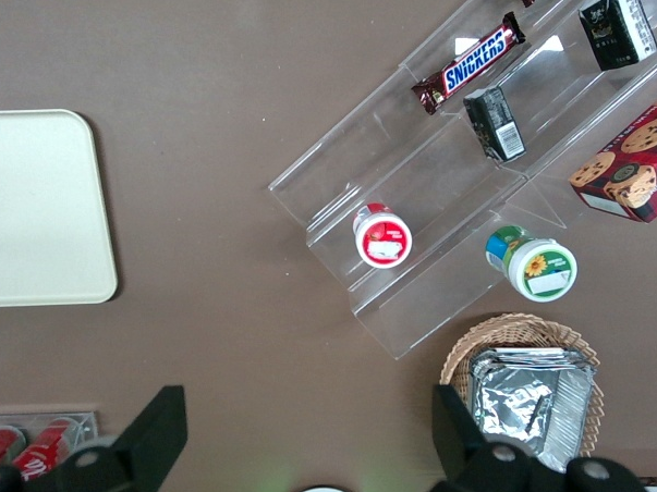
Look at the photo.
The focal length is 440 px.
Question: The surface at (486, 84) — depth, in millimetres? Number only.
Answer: 527

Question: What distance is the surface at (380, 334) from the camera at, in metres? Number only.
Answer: 0.596

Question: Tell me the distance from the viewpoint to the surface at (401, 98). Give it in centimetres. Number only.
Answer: 54.0

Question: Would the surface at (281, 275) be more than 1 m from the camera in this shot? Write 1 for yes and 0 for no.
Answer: 0

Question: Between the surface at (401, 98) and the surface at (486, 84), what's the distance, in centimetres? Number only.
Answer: 10.4

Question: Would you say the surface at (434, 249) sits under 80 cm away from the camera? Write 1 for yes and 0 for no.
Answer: 1

